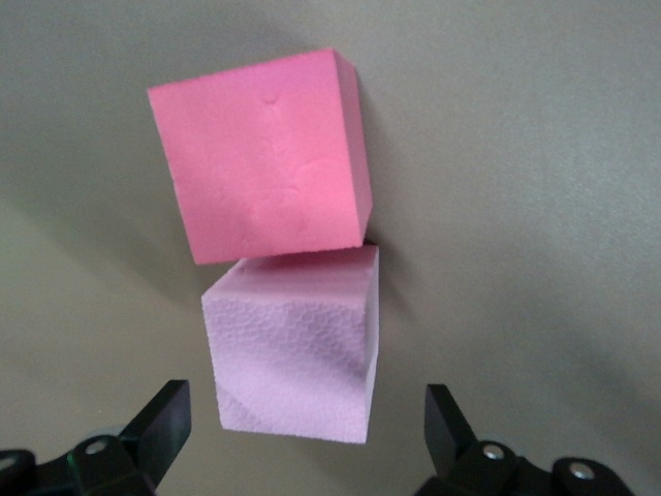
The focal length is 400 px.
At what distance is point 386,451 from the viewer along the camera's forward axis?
0.747ft

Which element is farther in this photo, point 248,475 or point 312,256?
point 248,475

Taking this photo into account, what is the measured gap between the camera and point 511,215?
174 mm

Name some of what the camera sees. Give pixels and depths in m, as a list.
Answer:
- deep pink block [263,155]: 0.121 m
- pale pink block [294,357]: 0.141 m

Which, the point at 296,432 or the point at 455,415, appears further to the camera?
the point at 296,432

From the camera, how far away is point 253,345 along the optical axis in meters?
0.142

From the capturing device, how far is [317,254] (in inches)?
6.69

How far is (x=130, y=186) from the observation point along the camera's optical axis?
19.8 centimetres

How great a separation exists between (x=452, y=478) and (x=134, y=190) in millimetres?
186

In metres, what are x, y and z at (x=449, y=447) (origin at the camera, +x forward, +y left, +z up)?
(0.118, -0.035, -0.058)

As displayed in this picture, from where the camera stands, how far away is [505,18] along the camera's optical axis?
15.1 centimetres

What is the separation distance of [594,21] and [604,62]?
0.015 m

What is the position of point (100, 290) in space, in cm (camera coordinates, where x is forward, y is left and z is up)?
(22.2, 13.0, -2.2)

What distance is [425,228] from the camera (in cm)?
18.2

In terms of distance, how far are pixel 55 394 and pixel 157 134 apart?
188 mm

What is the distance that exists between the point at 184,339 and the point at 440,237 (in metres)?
0.150

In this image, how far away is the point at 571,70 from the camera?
15.3 centimetres
